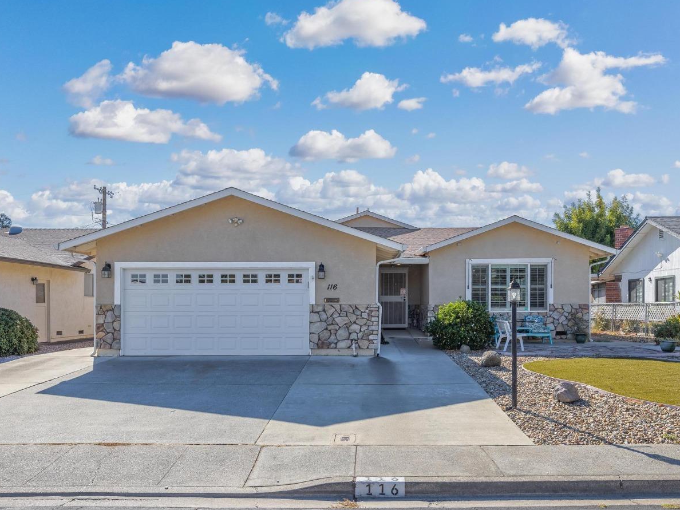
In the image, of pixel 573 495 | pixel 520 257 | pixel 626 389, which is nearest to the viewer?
pixel 573 495

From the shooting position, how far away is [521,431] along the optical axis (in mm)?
8510

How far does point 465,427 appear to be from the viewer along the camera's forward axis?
8800 mm

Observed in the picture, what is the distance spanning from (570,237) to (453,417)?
1175cm

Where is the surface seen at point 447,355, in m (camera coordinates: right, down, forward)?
(2.57, 2.39, 15.90)

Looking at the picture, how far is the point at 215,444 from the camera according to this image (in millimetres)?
8122

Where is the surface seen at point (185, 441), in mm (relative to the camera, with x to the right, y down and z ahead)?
(-1913, 2310, 8314)

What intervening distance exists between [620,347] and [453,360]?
5870 millimetres

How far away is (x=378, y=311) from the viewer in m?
15.8

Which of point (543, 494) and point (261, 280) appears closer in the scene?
point (543, 494)

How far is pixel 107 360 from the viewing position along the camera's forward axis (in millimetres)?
15186

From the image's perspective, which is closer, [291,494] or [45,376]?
[291,494]

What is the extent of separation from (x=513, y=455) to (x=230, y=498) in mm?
3154

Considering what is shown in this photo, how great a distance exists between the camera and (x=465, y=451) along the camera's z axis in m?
7.67

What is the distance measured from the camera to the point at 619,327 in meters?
23.9

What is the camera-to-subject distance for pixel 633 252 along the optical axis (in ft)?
89.0

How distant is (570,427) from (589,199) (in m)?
41.4

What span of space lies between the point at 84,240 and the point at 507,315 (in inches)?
462

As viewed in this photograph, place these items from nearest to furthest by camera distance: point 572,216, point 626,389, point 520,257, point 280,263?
point 626,389 → point 280,263 → point 520,257 → point 572,216

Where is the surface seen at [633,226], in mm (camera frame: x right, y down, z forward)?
(21742, -2112, 49278)

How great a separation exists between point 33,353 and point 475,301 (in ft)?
40.3

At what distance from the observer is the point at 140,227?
15.7 m

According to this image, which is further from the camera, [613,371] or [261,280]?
[261,280]
